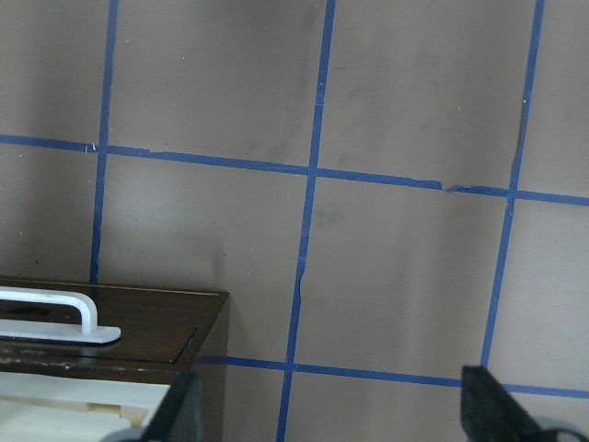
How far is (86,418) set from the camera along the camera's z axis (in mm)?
290

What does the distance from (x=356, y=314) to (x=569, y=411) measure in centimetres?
30.0

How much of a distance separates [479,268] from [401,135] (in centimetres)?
18.6

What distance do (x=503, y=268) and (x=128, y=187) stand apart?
17.99 inches

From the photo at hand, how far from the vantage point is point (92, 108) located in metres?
0.488

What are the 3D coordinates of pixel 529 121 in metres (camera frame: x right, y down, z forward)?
(0.272, -0.118, 0.496)

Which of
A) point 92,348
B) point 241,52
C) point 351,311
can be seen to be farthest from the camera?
point 351,311

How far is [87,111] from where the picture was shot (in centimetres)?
48.9

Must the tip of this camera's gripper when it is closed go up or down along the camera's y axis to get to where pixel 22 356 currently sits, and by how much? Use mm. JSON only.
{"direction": "down", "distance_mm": 39}

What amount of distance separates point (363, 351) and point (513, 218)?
0.241m

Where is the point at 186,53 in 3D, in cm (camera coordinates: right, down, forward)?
(-12.4, -19.1, 48.3)

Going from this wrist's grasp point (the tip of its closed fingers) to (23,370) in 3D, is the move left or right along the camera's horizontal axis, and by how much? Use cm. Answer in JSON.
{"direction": "left", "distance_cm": 20.6}

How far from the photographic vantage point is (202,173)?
49.8 centimetres

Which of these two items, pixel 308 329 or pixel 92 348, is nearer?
pixel 92 348

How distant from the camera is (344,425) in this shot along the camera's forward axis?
534 millimetres

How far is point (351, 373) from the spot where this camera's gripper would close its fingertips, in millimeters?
392

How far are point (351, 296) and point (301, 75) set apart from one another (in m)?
0.266

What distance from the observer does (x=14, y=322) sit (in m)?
0.373

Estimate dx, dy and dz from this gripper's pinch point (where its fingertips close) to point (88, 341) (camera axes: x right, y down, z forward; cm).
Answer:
(-18.5, 4.1, 19.7)

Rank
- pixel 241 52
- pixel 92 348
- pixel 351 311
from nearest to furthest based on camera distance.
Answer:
pixel 92 348, pixel 241 52, pixel 351 311

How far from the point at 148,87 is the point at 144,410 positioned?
349 mm

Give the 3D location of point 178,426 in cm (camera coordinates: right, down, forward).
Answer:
(-3.2, 5.6, 11.8)

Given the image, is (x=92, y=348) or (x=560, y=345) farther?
(x=560, y=345)

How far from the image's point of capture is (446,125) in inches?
19.52

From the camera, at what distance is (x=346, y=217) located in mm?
506

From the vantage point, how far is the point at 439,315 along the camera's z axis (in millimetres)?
520
